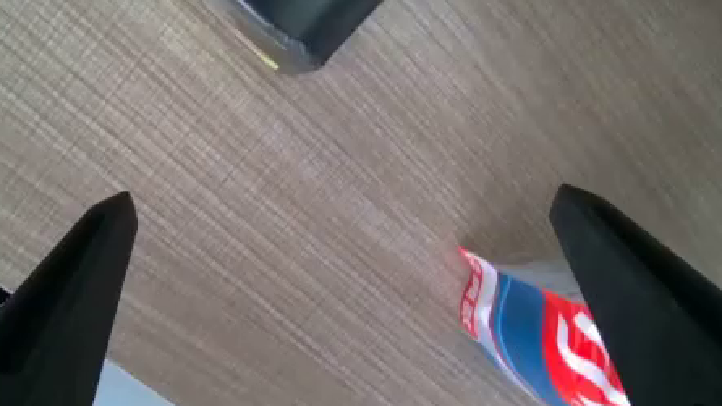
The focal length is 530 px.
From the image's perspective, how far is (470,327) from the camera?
0.818 ft

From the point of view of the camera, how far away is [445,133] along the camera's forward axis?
23.7 centimetres

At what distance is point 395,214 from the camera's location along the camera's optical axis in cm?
24.1

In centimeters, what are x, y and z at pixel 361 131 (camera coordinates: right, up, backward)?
(0.0, 3.0, -22.9)

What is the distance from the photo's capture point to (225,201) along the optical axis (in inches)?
8.76

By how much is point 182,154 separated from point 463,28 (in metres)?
0.127

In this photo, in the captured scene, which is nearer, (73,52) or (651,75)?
(73,52)

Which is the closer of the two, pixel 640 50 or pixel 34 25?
pixel 34 25

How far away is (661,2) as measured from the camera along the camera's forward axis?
0.246 meters

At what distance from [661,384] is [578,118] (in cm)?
18.0

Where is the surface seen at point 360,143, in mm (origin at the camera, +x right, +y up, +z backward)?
(-1, 26, -230)

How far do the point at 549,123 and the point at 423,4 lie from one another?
7.7 centimetres

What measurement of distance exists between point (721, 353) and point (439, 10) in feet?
0.584

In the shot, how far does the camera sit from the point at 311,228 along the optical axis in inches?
9.19

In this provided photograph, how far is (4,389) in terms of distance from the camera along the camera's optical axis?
65mm

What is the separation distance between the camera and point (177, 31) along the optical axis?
20.4 centimetres

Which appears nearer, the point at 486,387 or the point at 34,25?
the point at 34,25
